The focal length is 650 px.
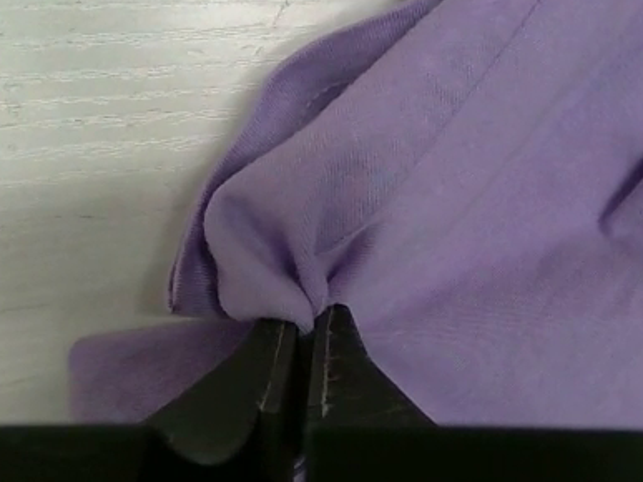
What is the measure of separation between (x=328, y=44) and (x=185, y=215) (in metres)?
0.047

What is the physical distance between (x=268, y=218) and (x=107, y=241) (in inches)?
1.35

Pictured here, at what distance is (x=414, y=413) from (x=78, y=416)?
0.294ft

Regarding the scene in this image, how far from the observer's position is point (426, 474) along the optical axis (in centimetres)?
3.3

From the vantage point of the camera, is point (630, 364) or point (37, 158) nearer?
point (37, 158)

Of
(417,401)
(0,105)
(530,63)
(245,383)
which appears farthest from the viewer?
(417,401)

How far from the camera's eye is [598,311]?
182 millimetres

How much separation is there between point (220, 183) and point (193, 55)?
1.06 inches

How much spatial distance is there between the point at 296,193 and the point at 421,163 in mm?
30

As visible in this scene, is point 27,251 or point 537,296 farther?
point 537,296

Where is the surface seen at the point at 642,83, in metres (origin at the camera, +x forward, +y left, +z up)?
(0.173, -0.086, 0.042)

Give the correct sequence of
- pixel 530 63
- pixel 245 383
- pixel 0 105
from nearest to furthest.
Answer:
pixel 245 383 < pixel 0 105 < pixel 530 63

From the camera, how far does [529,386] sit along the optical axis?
0.592ft

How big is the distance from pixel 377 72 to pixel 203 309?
0.209ft

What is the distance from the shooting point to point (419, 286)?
0.541 feet

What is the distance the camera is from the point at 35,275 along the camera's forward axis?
0.135 metres

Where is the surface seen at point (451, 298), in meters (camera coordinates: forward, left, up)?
(0.169, -0.034, -0.015)

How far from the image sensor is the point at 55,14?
0.404ft

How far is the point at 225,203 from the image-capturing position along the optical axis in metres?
0.137

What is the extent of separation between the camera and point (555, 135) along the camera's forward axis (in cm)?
16.8

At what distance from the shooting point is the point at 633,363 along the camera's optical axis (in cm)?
19.1

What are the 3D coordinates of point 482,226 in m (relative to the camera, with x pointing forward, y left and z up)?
(0.167, -0.041, 0.004)
